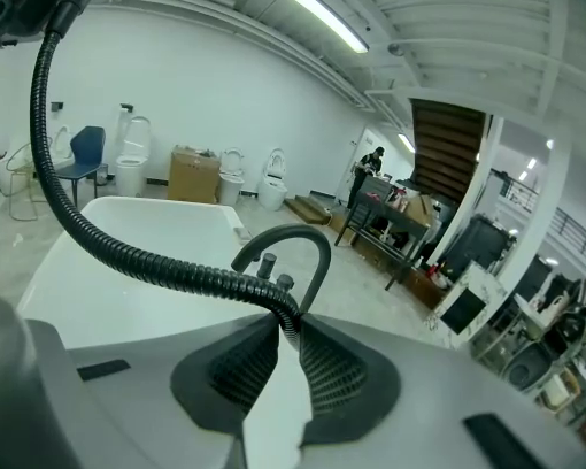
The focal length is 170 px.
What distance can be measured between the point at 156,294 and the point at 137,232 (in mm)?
328

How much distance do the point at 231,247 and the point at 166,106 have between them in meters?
2.502

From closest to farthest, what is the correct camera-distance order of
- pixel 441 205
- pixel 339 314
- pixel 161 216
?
pixel 161 216, pixel 339 314, pixel 441 205

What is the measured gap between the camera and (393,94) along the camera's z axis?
7.085 ft

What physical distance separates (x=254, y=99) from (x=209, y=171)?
1.455 m

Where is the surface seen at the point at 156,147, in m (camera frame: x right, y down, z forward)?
(-1.908, -1.218, 1.900)

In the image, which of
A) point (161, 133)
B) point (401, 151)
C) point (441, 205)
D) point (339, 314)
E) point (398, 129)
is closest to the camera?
point (339, 314)

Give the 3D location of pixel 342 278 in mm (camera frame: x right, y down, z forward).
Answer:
(534, 473, 1792)

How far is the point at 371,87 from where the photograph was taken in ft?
8.073

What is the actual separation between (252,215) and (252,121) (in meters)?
1.510

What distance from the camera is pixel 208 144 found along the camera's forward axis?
226.5 cm

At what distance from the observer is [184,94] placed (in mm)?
1723

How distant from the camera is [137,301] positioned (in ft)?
2.103

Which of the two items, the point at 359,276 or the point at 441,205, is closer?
the point at 359,276

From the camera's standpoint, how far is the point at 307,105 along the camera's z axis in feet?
8.785

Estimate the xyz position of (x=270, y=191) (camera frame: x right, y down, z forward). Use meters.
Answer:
(-0.369, -0.713, 2.799)

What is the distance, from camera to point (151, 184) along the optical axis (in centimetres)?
210.2

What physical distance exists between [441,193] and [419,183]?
0.558 meters

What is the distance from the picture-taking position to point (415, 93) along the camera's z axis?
6.046 ft

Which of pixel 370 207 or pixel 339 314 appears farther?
pixel 370 207

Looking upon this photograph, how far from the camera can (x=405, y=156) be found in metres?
5.013

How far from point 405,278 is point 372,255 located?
0.557 m

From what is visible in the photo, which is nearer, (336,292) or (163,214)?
(163,214)
